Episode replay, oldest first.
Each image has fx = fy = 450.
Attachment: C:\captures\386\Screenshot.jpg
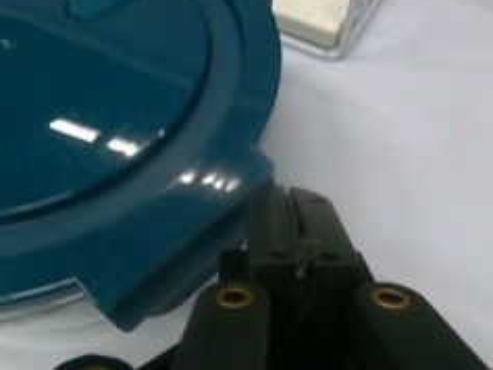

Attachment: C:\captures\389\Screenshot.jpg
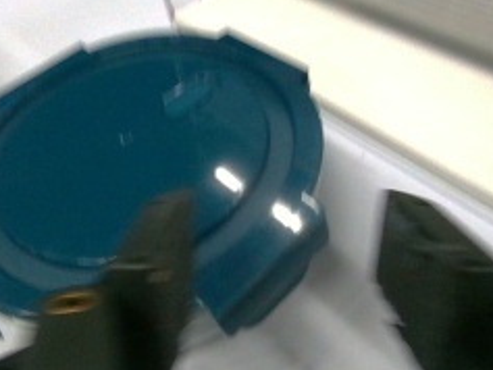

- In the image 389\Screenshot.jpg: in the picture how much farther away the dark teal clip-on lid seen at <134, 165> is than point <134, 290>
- 10.4 cm
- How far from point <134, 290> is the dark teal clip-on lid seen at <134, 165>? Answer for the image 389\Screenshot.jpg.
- 11.0 cm
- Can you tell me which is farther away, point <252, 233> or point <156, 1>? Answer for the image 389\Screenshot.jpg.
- Point <156, 1>
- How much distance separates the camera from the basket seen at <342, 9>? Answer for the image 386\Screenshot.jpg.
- 22.4 cm
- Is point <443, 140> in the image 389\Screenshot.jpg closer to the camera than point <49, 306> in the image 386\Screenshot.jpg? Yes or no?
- No
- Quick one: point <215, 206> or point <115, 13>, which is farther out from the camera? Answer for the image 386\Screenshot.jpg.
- Point <115, 13>
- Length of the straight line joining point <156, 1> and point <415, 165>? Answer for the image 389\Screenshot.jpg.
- 25.4 cm
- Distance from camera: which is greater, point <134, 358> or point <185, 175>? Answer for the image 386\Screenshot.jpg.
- Point <134, 358>
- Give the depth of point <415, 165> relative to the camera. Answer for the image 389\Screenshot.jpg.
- 23.3 cm
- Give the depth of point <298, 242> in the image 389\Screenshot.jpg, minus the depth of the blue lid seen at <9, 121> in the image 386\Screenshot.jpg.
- 4.8 cm
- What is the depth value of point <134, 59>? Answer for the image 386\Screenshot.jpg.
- 10.5 cm
